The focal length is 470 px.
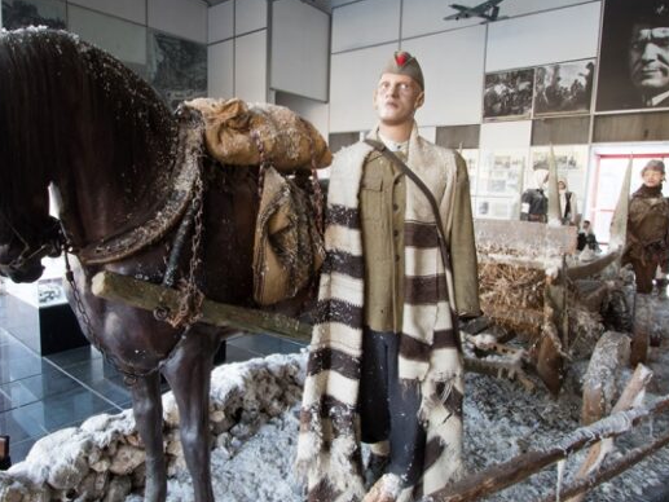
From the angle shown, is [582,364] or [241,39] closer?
[582,364]

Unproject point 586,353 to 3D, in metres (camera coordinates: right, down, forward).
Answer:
(2.47, 1.01, 4.93)

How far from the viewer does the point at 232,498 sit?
2.41 metres

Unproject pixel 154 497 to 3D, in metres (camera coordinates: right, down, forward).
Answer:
(-0.81, 1.10, 2.07)

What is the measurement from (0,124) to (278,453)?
2.37m

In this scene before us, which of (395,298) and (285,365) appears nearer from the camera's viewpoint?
(395,298)

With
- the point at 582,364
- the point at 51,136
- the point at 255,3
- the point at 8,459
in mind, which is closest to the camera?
the point at 51,136

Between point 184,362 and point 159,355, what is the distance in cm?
10

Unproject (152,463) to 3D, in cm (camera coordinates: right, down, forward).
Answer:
(-83, 96, 207)

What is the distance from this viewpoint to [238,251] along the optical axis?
1.72 metres

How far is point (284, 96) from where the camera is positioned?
653 inches

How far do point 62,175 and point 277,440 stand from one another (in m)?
2.20

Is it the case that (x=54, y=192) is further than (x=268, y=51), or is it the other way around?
(x=268, y=51)

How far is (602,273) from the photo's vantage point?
460 centimetres

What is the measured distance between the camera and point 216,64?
15.5 m

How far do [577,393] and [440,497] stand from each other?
122 inches

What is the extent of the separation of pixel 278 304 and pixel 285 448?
1388mm

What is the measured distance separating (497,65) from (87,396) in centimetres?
1329

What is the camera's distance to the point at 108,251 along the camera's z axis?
1.46 m

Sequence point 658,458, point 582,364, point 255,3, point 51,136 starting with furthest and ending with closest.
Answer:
point 255,3, point 582,364, point 658,458, point 51,136

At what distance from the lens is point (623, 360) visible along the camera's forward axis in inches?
133

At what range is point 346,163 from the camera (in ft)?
6.27

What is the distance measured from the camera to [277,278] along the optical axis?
1719mm
